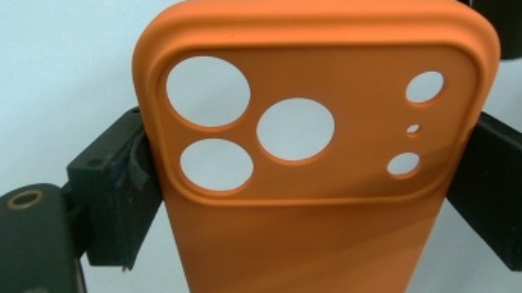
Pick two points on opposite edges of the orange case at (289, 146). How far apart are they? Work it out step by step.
True size ≈ 6.9 cm
Opposite edges: (151, 146), (463, 146)
Apparent size = 463 − 151 = 312 px
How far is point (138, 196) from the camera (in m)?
0.076
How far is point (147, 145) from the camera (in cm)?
7.9
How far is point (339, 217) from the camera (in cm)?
8.6
